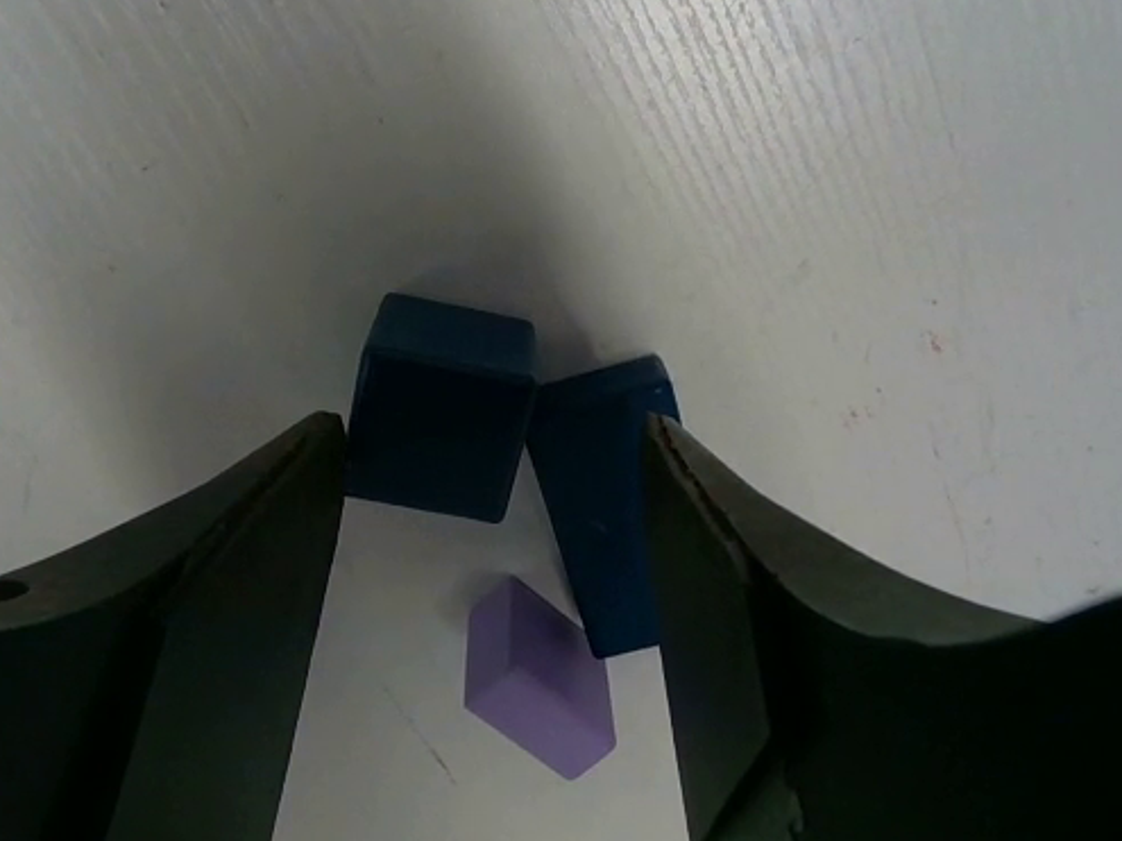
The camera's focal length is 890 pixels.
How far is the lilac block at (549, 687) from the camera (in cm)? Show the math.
Real size ~ 3.9 cm
Edges: (467, 624), (615, 739)
Size in the image = sqrt((615 - 467)**2 + (739 - 624)**2) = 187 px
Depth = focal length * real size / size in the image = 890 * 3.9 / 187 = 18.6 cm
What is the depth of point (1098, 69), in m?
0.16
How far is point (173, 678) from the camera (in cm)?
8.0
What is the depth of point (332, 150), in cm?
16.2
